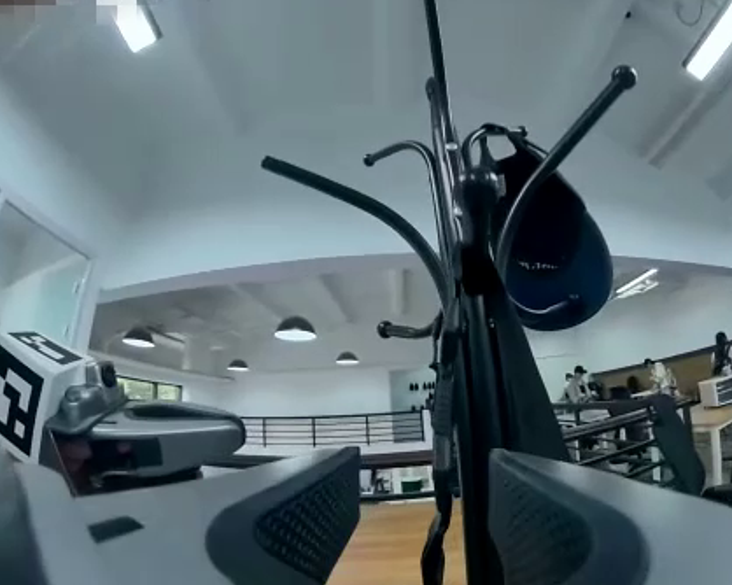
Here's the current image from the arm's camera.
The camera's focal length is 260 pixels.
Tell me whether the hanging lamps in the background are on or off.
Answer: The hanging lamps are on.
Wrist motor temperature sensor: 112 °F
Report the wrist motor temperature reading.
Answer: The wrist motor temperature reads 112 °F.
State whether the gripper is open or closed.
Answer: The gripper is open, with a gap between its two fingers.
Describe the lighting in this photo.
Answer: The room is lit by ceiling lights and hanging lamps, with a cool, bluish cast over the image.
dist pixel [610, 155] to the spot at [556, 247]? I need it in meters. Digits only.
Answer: 2.87
